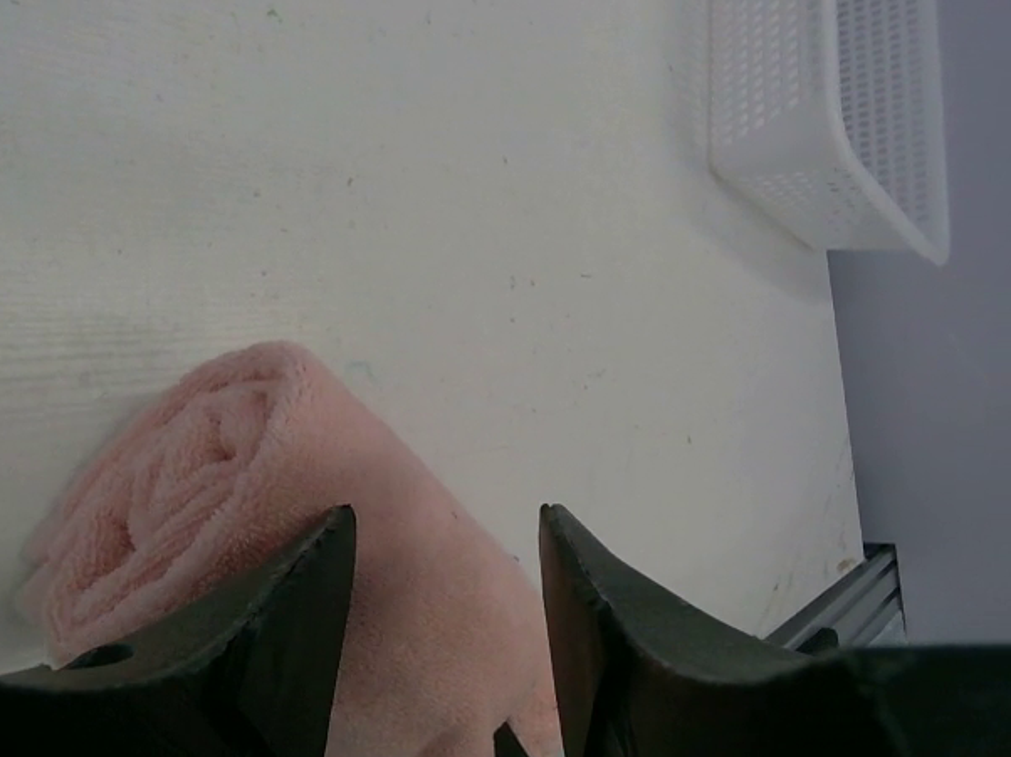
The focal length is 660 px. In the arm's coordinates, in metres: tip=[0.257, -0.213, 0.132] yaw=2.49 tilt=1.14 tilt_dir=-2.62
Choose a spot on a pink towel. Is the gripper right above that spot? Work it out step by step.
Pink towel: pixel (259, 442)
Spot straight below the gripper: (429, 512)
Error right in the image ≈ -0.042 m
Error up in the image ≈ 0.013 m
Image right, in the arm's axes = (cos(yaw), sin(yaw)) = (cos(2.49), sin(2.49)) = (-0.795, 0.606)
Image up, in the arm's axes = (-sin(yaw), cos(yaw)) = (-0.606, -0.795)
Move = error right × image right + error up × image up = -0.042 × (-0.795, 0.606) + 0.013 × (-0.606, -0.795) = (0.026, -0.036) m
Target = tip + move = (0.257, -0.213) + (0.026, -0.036) = (0.283, -0.249) m
Length of the move = √(0.026² + (-0.036)²) = 0.044 m
Lined up (within 0.02 m)? 0.044 ≥ 0.02, so no
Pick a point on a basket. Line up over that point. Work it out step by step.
Basket: pixel (827, 131)
Spot straight below the gripper: (429, 512)
Error right in the image ≈ 0.319 m
Error up in the image ≈ 0.235 m
Image right, in the arm's axes = (cos(yaw), sin(yaw)) = (cos(2.49), sin(2.49)) = (-0.795, 0.606)
Image up, in the arm's axes = (-sin(yaw), cos(yaw)) = (-0.606, -0.795)
Move = error right × image right + error up × image up = 0.319 × (-0.795, 0.606) + 0.235 × (-0.606, -0.795) = (-0.396, 0.006) m
Target = tip + move = (0.257, -0.213) + (-0.396, 0.006) = (-0.139, -0.207) m
Length of the move = √((-0.396)² + 0.006²) = 0.396 m
Lined up before the move (within 0.02 m)? 0.396 ≥ 0.02, so no
